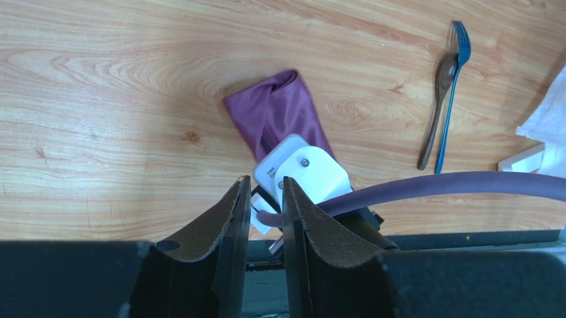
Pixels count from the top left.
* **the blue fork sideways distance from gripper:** 25.3 cm right.
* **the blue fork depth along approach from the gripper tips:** 29.6 cm.
